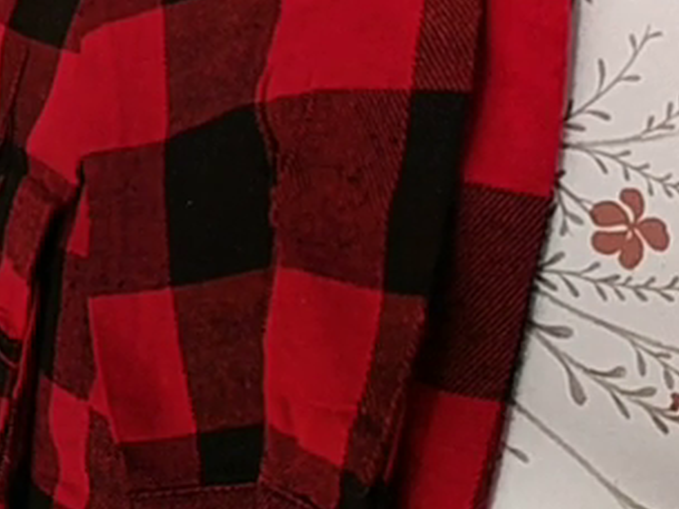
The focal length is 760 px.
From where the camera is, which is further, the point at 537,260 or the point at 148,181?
the point at 148,181

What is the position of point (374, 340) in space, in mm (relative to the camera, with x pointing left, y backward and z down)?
(-6, -138, 16)

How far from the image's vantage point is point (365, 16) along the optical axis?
0.15 metres

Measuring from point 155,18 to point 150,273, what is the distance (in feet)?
0.22

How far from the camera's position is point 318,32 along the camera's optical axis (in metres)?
0.15

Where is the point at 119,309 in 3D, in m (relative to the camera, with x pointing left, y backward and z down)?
(0.056, -0.188, 0.014)

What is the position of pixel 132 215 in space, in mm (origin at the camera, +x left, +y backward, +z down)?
(52, -189, -10)

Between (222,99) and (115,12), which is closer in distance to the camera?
(222,99)

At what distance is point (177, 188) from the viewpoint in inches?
7.15

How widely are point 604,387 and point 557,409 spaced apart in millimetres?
10

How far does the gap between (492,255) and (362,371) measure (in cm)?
3.2

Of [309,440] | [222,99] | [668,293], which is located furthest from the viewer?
[222,99]

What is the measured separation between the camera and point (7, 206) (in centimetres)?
24.3

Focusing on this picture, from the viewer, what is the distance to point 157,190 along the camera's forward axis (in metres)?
0.19

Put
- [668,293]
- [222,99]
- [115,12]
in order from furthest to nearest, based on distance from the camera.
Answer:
1. [115,12]
2. [222,99]
3. [668,293]

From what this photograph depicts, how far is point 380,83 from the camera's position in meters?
0.14

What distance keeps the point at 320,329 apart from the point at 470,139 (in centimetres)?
4.6

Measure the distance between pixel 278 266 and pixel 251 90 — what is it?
4.1 cm

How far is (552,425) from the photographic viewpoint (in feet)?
0.45

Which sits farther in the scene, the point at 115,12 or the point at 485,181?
the point at 115,12

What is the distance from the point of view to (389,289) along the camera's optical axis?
13.9cm

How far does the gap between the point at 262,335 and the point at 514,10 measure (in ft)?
0.28

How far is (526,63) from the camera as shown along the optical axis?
0.14 m
